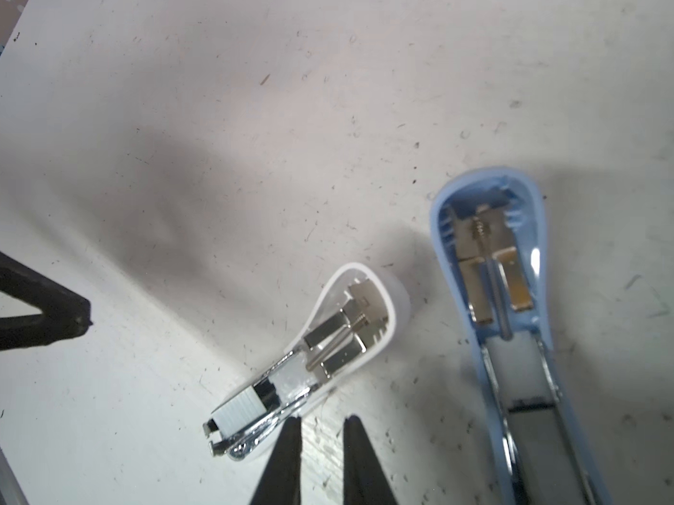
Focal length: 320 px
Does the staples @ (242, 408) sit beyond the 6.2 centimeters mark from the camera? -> yes
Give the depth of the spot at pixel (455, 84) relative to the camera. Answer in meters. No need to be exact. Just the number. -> 0.15
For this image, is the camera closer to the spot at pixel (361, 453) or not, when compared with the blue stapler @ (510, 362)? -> yes
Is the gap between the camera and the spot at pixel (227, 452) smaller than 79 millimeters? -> no
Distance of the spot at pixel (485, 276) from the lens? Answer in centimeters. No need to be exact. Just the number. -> 10
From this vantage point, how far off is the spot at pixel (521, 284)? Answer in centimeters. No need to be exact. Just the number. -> 10
